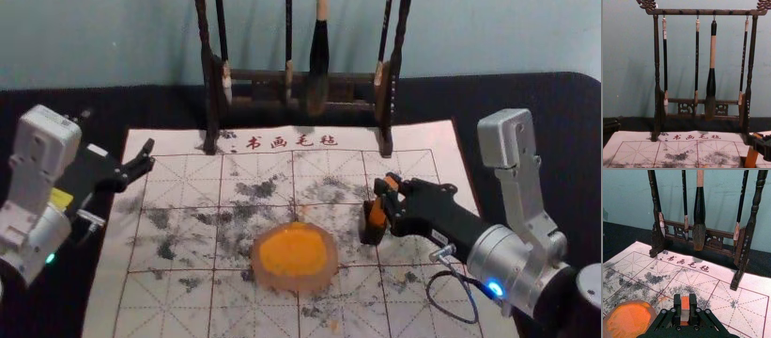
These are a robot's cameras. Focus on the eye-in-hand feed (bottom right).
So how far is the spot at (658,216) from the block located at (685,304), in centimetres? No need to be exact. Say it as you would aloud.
Twenty-nine centimetres.

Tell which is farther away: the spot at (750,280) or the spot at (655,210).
The spot at (655,210).

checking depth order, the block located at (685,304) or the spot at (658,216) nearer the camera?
The block located at (685,304).

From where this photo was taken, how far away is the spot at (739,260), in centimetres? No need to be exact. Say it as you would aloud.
Twenty-eight centimetres.

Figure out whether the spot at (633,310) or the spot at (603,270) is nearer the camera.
The spot at (633,310).

